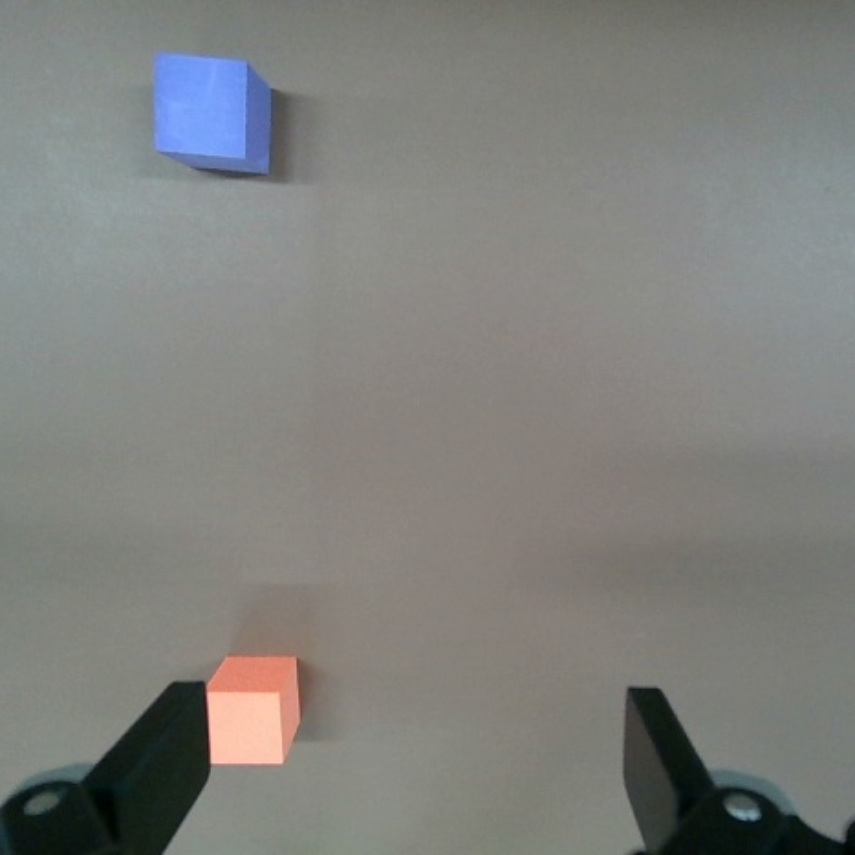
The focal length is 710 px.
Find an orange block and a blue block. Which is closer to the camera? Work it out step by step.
Orange block: pixel (251, 694), depth ≈ 54.5 cm
Blue block: pixel (211, 99), depth ≈ 45.5 cm
Comparison: 45.5 < 54.5
Closer to the camera: blue block
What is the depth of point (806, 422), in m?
0.569
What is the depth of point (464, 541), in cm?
58.2
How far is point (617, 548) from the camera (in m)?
0.586
